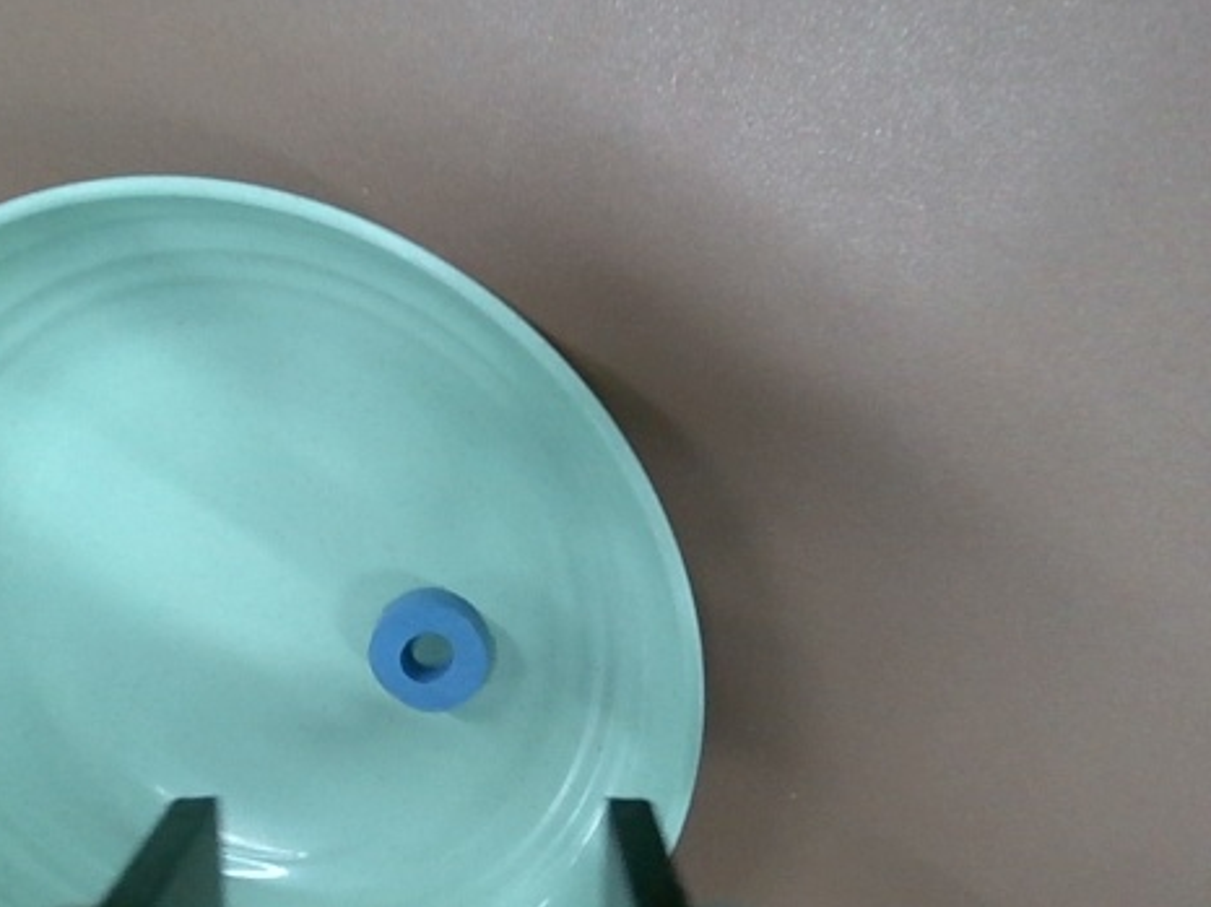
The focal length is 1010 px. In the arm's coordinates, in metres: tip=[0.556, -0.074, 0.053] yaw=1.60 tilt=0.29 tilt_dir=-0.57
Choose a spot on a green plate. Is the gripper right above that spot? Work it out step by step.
Green plate: at (120, 458)
Spot straight below the gripper: (465, 675)
Gap right in the picture ~ -0.075 m
Gap up in the picture ~ 0.044 m
Picture right, in the arm's axes = (cos(yaw), sin(yaw)) = (cos(1.60), sin(1.60)) = (-0.029, 1.000)
Picture up, in the arm's axes = (-sin(yaw), cos(yaw)) = (-1.000, -0.029)
Move = gap right * picture right + gap up * picture up = -0.075 * (-0.029, 1.000) + 0.044 * (-1.000, -0.029) = (-0.042, -0.076) m
Target = tip + move = (0.556, -0.074) + (-0.042, -0.076) = (0.514, -0.150) m
Distance to move = sqrt((-0.042)**2 + (-0.076)**2) = 0.087 m
Lined up (within 0.02 m)? 0.087 >= 0.02, so no
